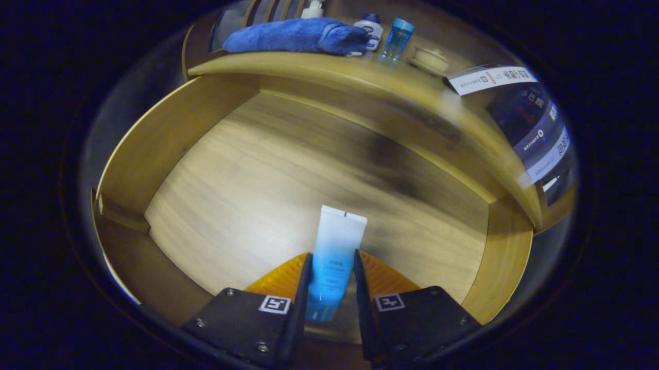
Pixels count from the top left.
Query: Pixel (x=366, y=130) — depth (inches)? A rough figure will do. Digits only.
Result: 8
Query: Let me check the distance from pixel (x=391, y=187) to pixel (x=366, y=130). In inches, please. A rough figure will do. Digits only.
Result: 4
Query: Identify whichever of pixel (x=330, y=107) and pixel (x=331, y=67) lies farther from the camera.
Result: pixel (x=330, y=107)
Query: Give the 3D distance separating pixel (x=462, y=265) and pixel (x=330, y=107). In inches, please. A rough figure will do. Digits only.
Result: 12
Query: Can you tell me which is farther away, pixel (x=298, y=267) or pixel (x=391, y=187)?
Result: pixel (x=391, y=187)
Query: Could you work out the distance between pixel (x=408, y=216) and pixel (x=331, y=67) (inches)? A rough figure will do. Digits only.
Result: 7
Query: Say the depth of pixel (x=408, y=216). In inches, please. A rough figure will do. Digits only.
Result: 7
